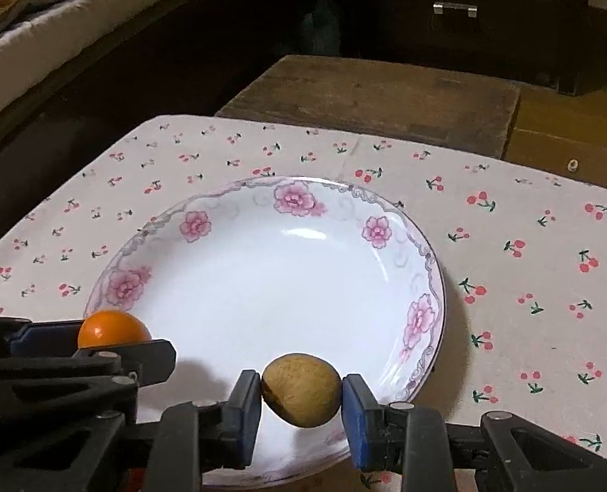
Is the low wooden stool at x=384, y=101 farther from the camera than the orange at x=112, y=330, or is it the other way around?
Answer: The low wooden stool is more distant.
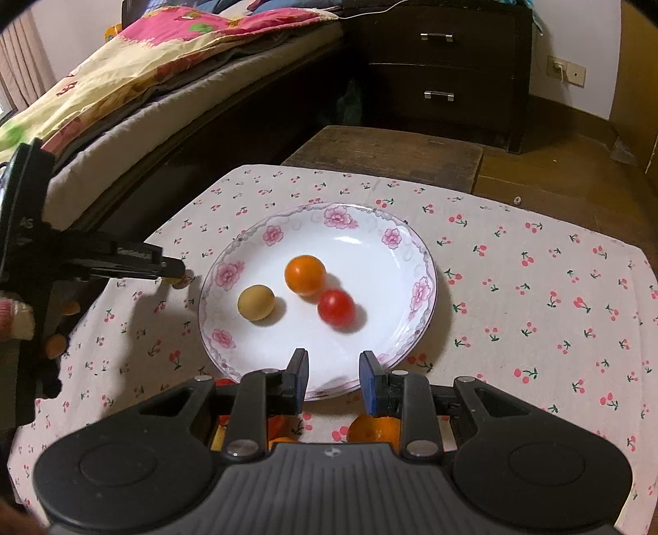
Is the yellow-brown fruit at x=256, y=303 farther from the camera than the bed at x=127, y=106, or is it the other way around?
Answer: The bed is more distant.
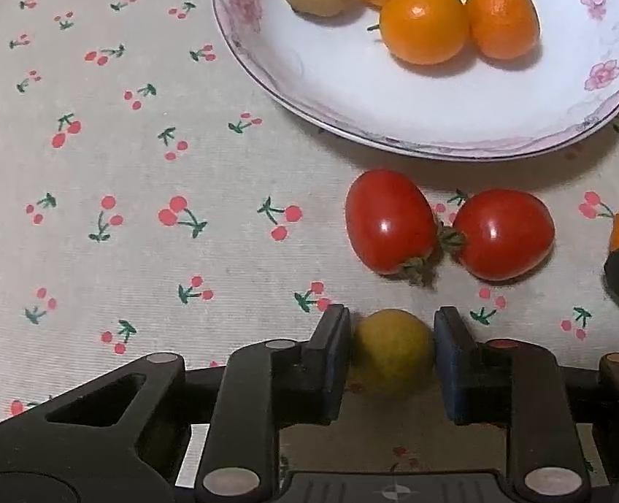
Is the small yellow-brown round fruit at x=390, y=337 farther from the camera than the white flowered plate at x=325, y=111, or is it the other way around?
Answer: The white flowered plate is more distant.
